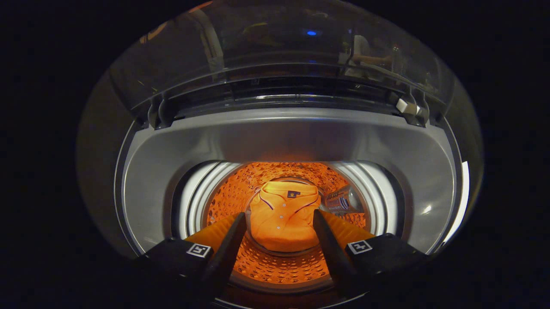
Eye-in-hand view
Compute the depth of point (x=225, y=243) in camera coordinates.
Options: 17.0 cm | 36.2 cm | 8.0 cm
8.0 cm
